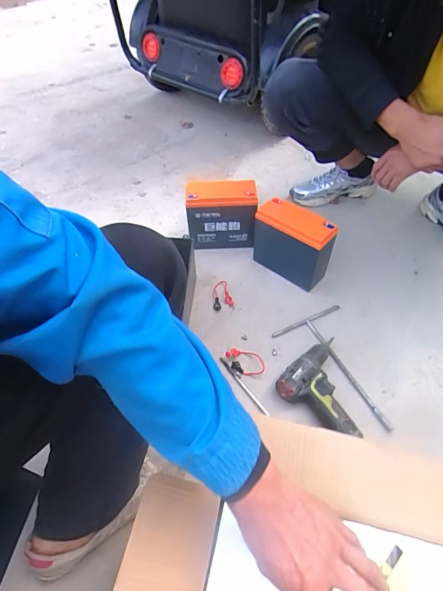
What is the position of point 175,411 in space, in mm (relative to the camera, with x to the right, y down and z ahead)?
(-41, 104, 317)

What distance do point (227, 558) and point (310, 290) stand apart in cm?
65.1

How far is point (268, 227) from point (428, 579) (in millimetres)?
697

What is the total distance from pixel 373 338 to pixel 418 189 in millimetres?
615

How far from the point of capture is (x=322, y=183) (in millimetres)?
1136

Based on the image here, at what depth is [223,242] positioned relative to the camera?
1017mm

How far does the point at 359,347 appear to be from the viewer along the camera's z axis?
80.5cm

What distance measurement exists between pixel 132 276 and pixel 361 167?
1.018 m

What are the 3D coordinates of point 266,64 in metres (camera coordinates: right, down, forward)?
(0.168, -0.873, 1.338)

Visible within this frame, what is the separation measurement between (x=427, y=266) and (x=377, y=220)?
0.268 metres

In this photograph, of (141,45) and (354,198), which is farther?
(141,45)

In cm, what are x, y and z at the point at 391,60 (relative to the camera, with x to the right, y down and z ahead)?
(36.4, -50.3, 76.0)

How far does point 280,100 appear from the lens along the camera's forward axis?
0.831 meters

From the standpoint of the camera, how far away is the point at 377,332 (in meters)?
0.822

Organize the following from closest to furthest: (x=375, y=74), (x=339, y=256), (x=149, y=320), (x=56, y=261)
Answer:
(x=56, y=261)
(x=149, y=320)
(x=375, y=74)
(x=339, y=256)

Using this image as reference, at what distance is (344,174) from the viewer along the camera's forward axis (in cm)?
111.4

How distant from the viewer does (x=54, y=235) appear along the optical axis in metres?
0.269

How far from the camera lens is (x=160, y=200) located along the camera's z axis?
1.202 metres

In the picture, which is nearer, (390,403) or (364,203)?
(390,403)

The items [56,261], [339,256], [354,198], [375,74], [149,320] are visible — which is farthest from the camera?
[354,198]

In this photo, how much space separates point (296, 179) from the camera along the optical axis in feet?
4.326

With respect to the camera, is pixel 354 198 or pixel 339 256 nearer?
pixel 339 256

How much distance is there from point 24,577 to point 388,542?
0.545 metres
